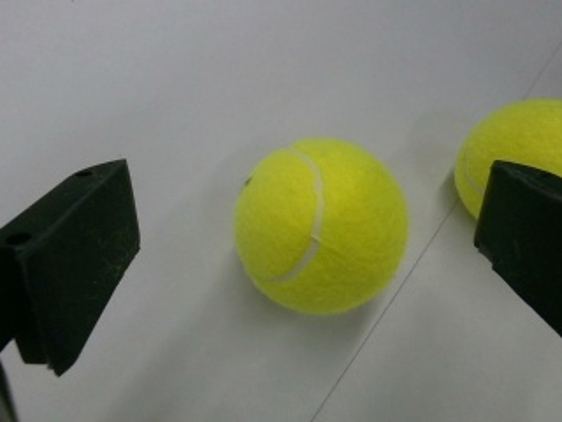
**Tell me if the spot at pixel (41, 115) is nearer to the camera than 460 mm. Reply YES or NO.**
YES

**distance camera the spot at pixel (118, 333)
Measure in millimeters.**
150 mm

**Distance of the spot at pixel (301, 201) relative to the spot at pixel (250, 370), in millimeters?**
76 mm

